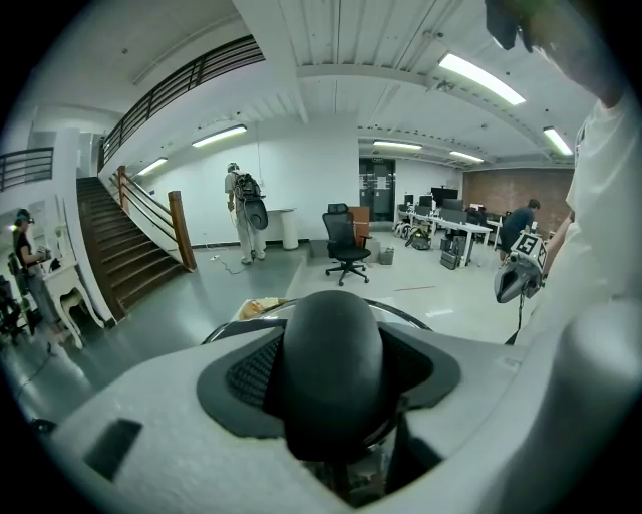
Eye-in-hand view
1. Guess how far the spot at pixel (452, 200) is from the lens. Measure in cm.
Its depth is about 253.6 cm.
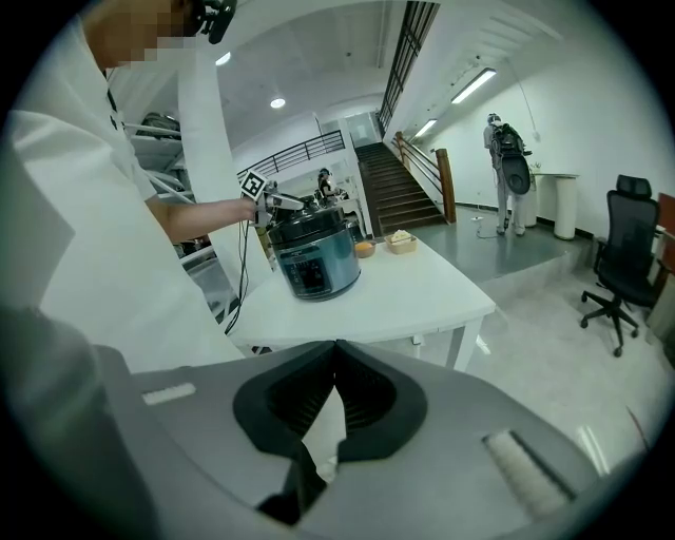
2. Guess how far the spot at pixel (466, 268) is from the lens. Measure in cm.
Its depth is about 122.5 cm.
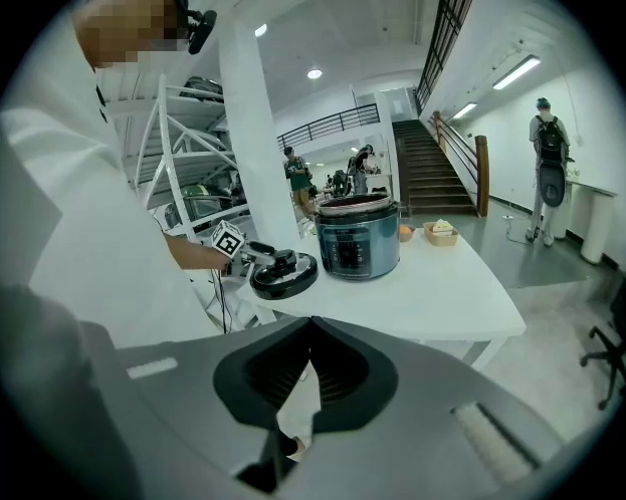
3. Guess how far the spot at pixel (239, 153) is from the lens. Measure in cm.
Its depth is about 87.5 cm.
